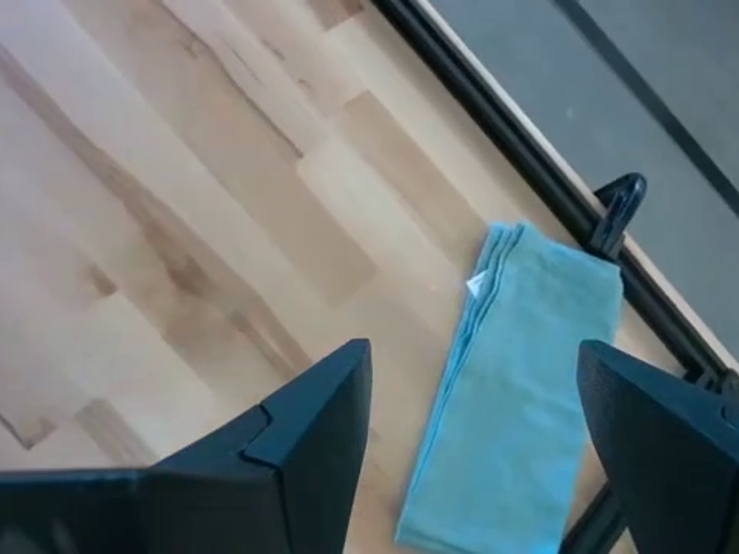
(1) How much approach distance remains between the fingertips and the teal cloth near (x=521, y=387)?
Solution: about 21.4 centimeters
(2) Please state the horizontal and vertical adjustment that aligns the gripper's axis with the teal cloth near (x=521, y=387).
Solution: 4.6 centimeters right, then 14.7 centimeters down
